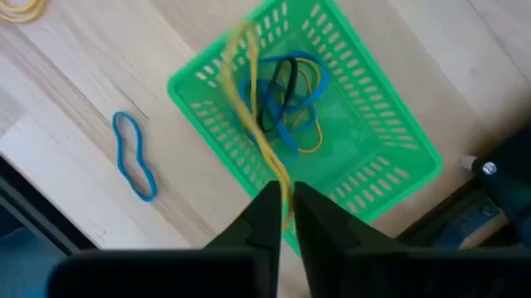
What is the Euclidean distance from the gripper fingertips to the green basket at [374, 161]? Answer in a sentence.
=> The distance from the fingertips to the green basket at [374, 161] is 0.136 meters.
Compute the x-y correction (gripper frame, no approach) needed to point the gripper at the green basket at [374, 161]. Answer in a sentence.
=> The sideways and vertical offset from the gripper's axis to the green basket at [374, 161] is 0.079 meters to the right and 0.032 meters down.
